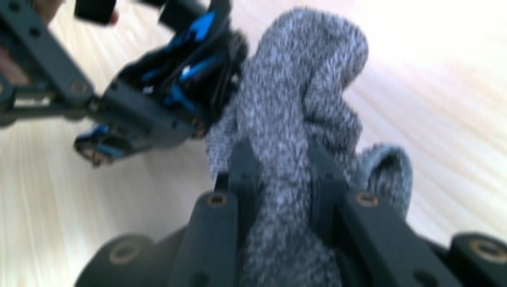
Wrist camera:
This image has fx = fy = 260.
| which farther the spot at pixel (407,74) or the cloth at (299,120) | the spot at pixel (407,74) |
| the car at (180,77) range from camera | 0.118 m |
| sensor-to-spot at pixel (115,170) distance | 0.226 m |
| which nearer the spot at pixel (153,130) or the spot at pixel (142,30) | the spot at pixel (153,130) |
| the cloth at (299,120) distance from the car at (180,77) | 0.058 m |
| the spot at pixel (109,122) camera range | 0.106 m |
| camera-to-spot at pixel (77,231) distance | 0.206 m |
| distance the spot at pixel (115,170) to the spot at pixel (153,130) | 0.143 m |
